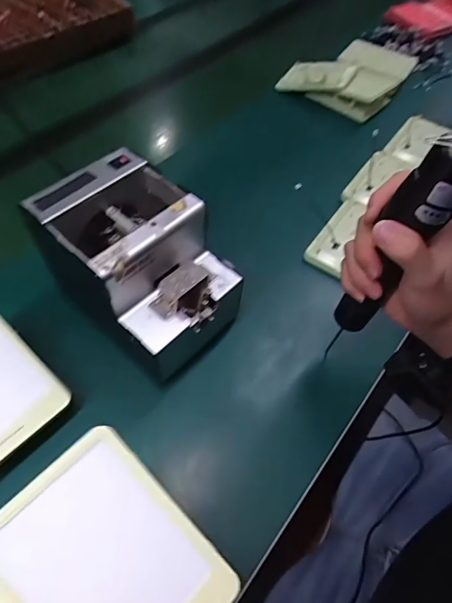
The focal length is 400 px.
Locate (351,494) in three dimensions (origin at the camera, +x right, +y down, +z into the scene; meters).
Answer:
(0.165, 0.254, 0.523)

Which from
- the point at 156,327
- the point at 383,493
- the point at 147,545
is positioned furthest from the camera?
the point at 383,493

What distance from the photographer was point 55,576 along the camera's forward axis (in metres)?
0.25

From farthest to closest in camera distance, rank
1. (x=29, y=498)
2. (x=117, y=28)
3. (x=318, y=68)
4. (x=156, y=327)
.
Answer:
(x=117, y=28) → (x=318, y=68) → (x=156, y=327) → (x=29, y=498)

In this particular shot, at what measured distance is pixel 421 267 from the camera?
0.29 meters

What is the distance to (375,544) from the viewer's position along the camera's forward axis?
462 millimetres

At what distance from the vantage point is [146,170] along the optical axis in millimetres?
408

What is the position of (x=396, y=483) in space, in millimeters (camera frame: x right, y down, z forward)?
(220, 235, 512)

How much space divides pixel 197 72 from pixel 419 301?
0.79 m

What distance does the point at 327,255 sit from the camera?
1.712 ft

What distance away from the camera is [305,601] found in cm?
44.3

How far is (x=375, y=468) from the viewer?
53.7 cm

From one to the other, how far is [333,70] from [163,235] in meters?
0.58

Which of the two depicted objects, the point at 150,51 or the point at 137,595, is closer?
the point at 137,595

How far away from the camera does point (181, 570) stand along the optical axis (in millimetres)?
270

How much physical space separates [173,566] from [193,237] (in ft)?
0.94

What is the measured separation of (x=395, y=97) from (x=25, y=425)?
2.644ft

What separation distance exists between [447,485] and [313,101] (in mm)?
660

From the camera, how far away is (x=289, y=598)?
1.467 feet

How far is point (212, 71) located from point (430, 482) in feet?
2.92

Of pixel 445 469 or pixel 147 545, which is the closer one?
pixel 147 545

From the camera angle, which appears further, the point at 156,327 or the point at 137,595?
the point at 156,327

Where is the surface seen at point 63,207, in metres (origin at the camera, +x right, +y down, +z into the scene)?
(-0.149, -0.085, 0.362)
